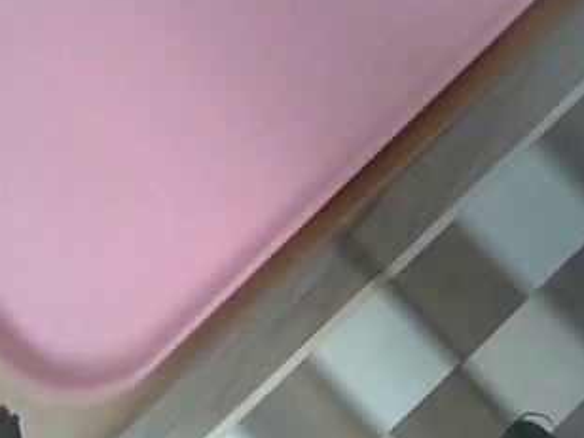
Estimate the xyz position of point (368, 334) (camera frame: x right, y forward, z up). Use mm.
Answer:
(21, 211, -32)

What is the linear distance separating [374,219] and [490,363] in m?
0.05

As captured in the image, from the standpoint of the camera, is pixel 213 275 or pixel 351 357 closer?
pixel 351 357

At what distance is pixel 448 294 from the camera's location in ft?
0.70

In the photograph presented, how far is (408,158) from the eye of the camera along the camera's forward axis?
8.52 inches

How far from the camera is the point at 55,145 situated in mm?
233

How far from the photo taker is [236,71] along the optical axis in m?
0.24

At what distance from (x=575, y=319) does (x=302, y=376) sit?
3.12 inches

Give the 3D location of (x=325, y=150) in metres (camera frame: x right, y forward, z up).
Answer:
(0.010, 0.237, 0.022)

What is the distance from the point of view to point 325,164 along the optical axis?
0.24 metres

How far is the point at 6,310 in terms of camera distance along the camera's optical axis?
0.23 metres

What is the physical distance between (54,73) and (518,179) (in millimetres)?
147

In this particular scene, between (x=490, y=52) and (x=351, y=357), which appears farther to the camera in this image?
(x=490, y=52)

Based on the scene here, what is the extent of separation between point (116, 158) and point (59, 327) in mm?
56

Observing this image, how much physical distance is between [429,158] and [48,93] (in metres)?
0.12

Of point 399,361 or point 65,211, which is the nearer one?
point 399,361

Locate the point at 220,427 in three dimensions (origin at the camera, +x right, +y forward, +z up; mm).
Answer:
(-20, 209, -58)

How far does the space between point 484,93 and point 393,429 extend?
10.0 centimetres

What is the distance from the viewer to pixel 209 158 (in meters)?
0.23

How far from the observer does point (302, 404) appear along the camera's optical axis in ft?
0.69

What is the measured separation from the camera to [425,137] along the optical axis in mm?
230
